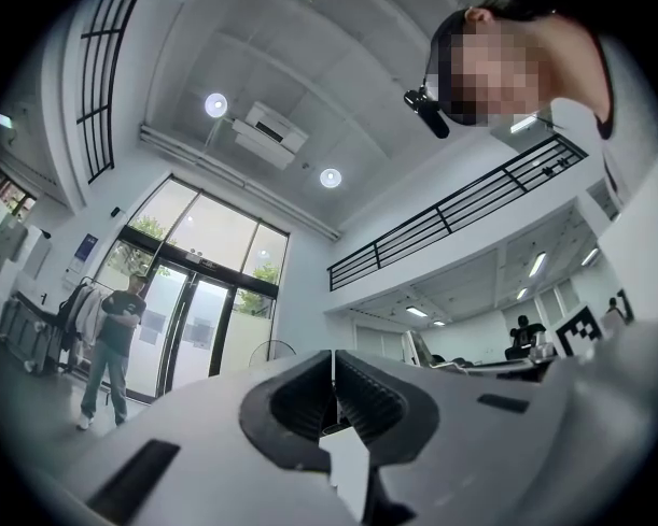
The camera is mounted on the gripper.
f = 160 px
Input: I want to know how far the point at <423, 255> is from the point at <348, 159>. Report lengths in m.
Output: 3.546 metres.
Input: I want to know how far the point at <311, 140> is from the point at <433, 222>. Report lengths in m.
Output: 3.761 metres.
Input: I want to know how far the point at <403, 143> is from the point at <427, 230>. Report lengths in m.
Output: 3.006 metres.
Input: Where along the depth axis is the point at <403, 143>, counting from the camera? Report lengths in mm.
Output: 3896 millimetres.
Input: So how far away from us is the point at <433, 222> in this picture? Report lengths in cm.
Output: 290.7 centimetres.
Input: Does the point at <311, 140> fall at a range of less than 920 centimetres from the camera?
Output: Yes.
